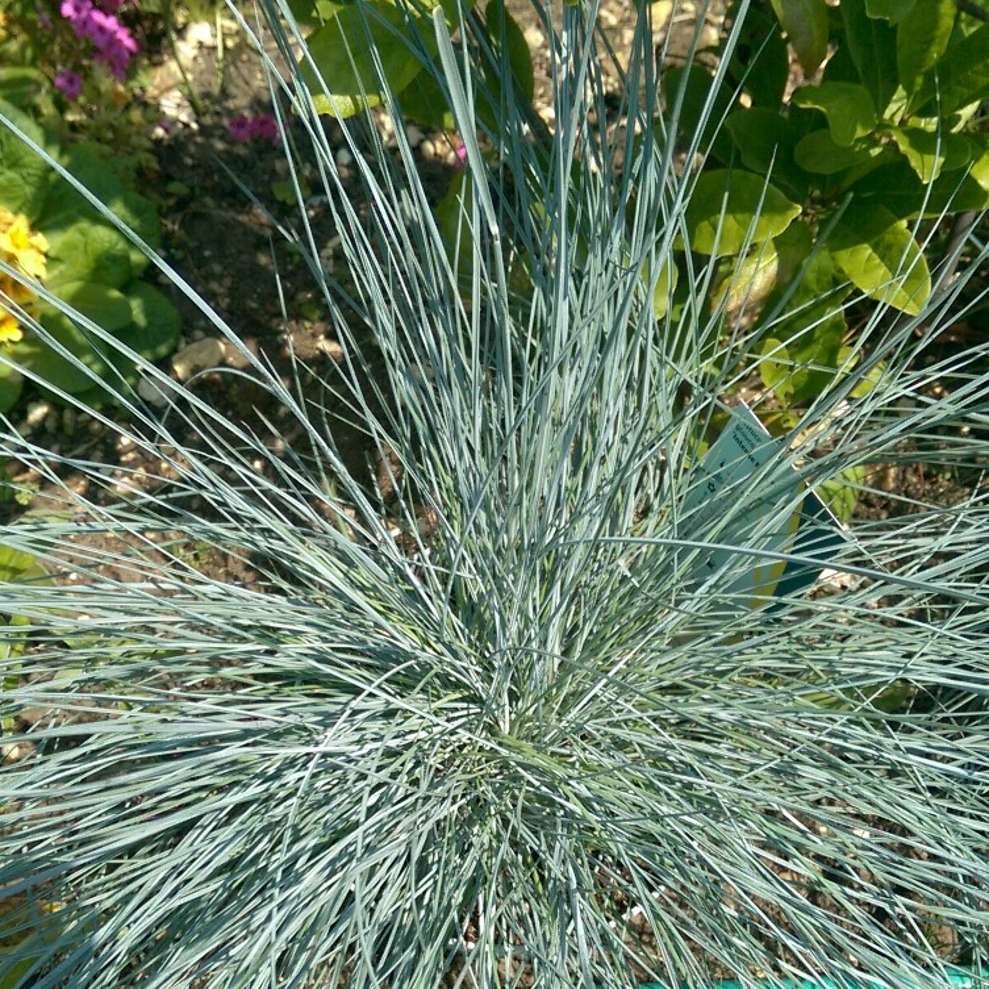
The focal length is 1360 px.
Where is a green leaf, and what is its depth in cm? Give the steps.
Pixel: (735, 212)
Edge pixels: (687, 218), (796, 204)
Size in pixels = √((796 − 687)² + (218 − 204)²) = 110 px
True size ≈ 5.7 cm
Distance from the camera = focal length × true size / size in pixels = 1360 × 5.7 / 110 = 70.5 cm
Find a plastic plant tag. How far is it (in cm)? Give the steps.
Pixel: (754, 516)
Edge pixels: (722, 432), (788, 595)
Size in pixels = √((788 − 722)² + (595 − 432)²) = 176 px
True size ≈ 9.0 cm
Distance from the camera = focal length × true size / size in pixels = 1360 × 9.0 / 176 = 69.5 cm
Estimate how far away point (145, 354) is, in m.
0.927
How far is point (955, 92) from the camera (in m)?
0.660
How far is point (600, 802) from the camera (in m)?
0.645
